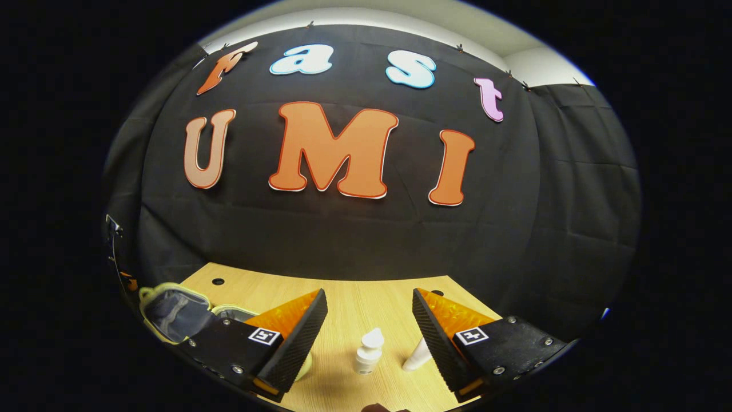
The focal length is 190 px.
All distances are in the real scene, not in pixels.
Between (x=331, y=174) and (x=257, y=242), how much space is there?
1.125 feet

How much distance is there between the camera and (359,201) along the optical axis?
521mm

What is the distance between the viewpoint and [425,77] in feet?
1.442

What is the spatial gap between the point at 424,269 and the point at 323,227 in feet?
1.381

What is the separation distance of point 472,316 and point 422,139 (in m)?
0.538

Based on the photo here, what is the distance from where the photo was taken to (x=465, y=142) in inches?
20.72

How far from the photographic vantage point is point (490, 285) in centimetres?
72.9

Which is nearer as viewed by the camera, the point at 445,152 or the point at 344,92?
the point at 344,92

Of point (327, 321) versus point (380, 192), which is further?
point (380, 192)

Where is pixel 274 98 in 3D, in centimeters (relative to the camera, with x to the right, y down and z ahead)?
(-27.4, -38.0, 39.2)

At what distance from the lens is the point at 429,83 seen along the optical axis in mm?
447

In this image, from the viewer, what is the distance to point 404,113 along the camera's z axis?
0.468m

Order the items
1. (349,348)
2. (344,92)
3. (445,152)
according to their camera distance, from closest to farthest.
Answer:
(349,348) → (344,92) → (445,152)

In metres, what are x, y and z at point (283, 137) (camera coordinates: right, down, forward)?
(-0.232, -0.233, 0.431)

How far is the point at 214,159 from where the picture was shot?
399 mm

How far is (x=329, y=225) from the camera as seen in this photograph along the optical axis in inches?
20.78

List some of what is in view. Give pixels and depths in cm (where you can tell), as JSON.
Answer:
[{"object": "small white bottle", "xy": [369, 350]}, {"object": "table", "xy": [354, 298], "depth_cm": 51.8}, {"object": "white cone-shaped tube", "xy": [417, 355]}]

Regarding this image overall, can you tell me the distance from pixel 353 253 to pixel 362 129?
1.411 ft
